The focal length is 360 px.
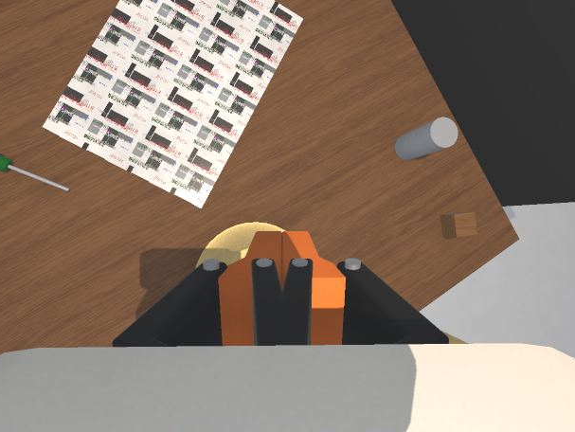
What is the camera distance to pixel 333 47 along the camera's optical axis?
0.509 metres

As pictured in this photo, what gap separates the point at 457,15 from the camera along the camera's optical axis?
0.602 metres

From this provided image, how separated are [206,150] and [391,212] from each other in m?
0.272

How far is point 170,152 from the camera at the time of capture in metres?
0.465

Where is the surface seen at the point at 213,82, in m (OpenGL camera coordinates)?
(-0.097, 0.175, -0.477)

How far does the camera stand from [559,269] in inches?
51.79

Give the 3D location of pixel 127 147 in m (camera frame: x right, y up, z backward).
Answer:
(-0.200, 0.086, -0.456)

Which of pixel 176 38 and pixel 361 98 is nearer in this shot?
pixel 176 38

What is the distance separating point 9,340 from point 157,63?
0.375m

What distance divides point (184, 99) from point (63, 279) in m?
0.265

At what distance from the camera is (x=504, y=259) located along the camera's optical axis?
4.179ft

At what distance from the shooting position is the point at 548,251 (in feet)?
4.291

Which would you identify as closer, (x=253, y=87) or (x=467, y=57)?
(x=253, y=87)

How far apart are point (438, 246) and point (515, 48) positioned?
322mm

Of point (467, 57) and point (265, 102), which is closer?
point (265, 102)

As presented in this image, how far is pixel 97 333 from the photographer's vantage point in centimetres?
44.5

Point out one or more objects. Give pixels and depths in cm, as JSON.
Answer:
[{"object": "block", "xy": [458, 225], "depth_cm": 50.3}, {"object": "cylinder", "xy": [427, 138], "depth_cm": 44.4}, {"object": "screwdriver", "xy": [7, 165], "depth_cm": 41.9}]

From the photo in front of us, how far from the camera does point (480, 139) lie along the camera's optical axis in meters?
0.703
